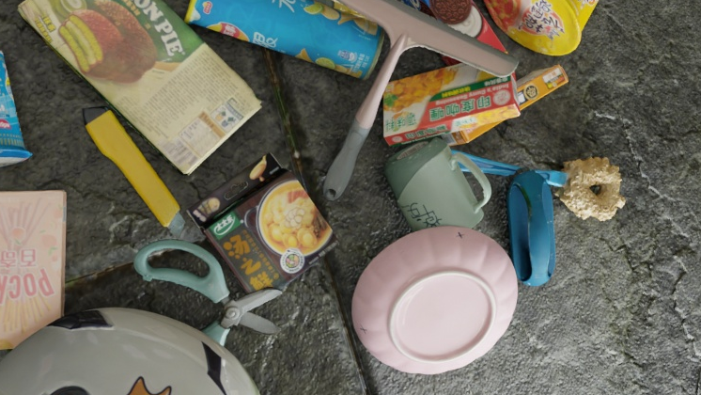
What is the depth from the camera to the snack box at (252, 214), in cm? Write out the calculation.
Opposite edges: (232, 179), (300, 276)
Actual size across the view ≈ 13.0 cm
Size in pixels = √((300 - 232)² + (276 - 179)²) = 118 px
Focal length ≈ 860 px
Distance = focal length × actual size / size in pixels = 860 × 13.0 / 118 = 94.7 cm
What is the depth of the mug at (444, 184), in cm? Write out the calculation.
Opposite edges: (389, 184), (490, 184)
Actual size across the view ≈ 11.5 cm
Size in pixels = 490 - 389 = 101 px
Distance = focal length × actual size / size in pixels = 860 × 11.5 / 101 = 97.9 cm
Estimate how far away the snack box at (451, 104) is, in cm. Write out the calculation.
Opposite edges: (383, 114), (516, 85)
Actual size across the view ≈ 15.7 cm
Size in pixels = √((516 - 383)² + (114 - 85)²) = 136 px
Distance = focal length × actual size / size in pixels = 860 × 15.7 / 136 = 99.3 cm
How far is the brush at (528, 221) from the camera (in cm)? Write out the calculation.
Opposite edges: (528, 170), (536, 286)
Actual size across the view ≈ 13.8 cm
Size in pixels = √((536 - 528)² + (286 - 170)²) = 116 px
Distance = focal length × actual size / size in pixels = 860 × 13.8 / 116 = 102.3 cm
